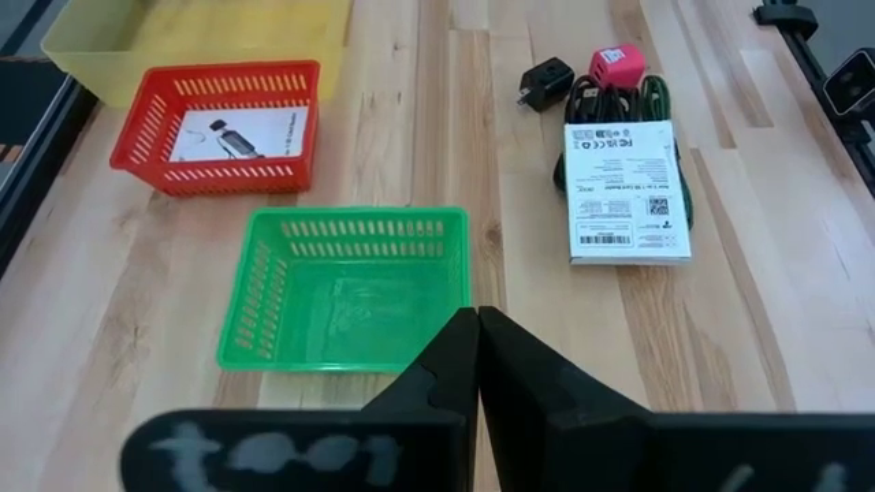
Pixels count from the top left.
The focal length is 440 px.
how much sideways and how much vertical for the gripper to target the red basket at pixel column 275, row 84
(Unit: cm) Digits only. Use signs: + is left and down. (15.6, -6.1)
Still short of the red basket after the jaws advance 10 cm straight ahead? yes
